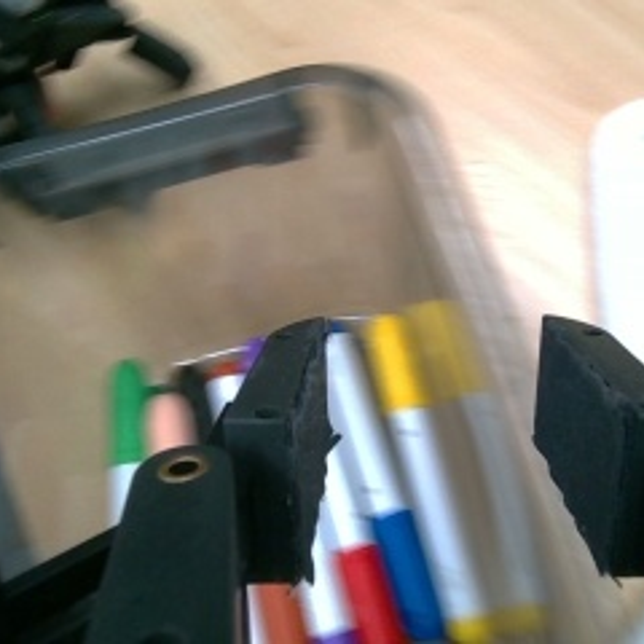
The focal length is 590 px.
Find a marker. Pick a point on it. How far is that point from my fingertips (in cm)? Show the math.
Where the fingertips would meet: pixel (431, 356), depth ≈ 11.2 cm
Marker: pixel (363, 446), depth ≈ 23.6 cm
Forward = object depth − fingertip depth = 23.6 − 11.2 = 12.4 cm
Right of the fingertips ≈ -1.8 cm
Down from the fingertips ≈ 4.4 cm
Total distance = √(forward² + right² + down²) = √(12.4² + (-1.8)² + 4.4²) = 13.3 cm
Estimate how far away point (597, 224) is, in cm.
28.3
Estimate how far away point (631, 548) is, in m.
0.073
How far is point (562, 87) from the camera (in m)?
0.330
